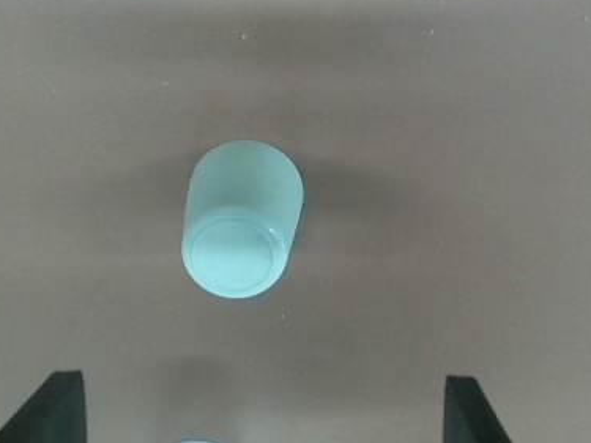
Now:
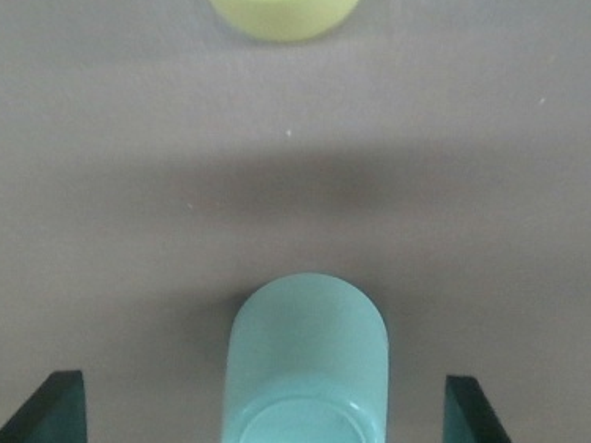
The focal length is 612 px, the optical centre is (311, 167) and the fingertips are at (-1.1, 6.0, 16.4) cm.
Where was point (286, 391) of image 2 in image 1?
[226, 215]
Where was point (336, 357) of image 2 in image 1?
[263, 197]
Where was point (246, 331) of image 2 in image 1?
[202, 175]
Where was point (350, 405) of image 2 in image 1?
[268, 229]
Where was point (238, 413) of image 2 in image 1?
[193, 227]
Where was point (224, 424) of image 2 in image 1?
[184, 234]
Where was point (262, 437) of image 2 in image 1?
[208, 243]
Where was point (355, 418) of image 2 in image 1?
[270, 237]
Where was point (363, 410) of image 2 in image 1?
[276, 233]
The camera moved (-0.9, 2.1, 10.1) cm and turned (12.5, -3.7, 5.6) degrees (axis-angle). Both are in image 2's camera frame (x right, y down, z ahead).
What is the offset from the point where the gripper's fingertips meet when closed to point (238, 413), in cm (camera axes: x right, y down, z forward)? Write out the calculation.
Same point in image 1: (193, 227)
Lens distortion: small
With the camera's turn undone = (193, 227) rotated by (-12.5, 3.7, -5.6) degrees = (242, 375)
Parallax in y = 375 − 413 = -38 px
Pixels from centre = 375 − 167 = 208 px
Depth = (focal length × move down − pixels from centre × move ahead) / parallax = (612 × 2.1 − 208 × 10.1) / (-38) = (1285.2 − 2100.8) / (-38) = -815.6 / (-38) = 21.5 cm
Right of the camera = (x − centre x) × depth / focal length = (238 − 311) × 21.5 / 612 = -2.6 cm
Down from the camera = (y − centre y) × depth / focal length = (413 − 167) × 21.5 / 612 = 8.6 cm
Offset = (right, down, depth) − fingertips = (-2.6, 8.6, 21.5) − (-1.1, 6.0, 16.4) = (-1.5, 2.6, 5.1) cm
Is that point where the fingertips would close? no
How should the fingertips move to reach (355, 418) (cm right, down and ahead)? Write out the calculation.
Same point in image 1: (270, 237)
Lens distortion: small, but there's too little parallax to triangulate reliably
Depth by eye ≈ 20.1 cm
Right of the camera = (x − centre x) × depth / focal length = (355 − 311) × 20.1 / 612 = 1.4 cm
Down from the camera = (y − centre y) × depth / focal length = (418 − 167) × 20.1 / 612 = 8.2 cm
Offset = (right, down, depth) − fingertips = (1.4, 8.2, 20.1) − (-1.1, 6.0, 16.4) = (2.5, 2.2, 3.7) cm
Is that point where the fingertips would close? no
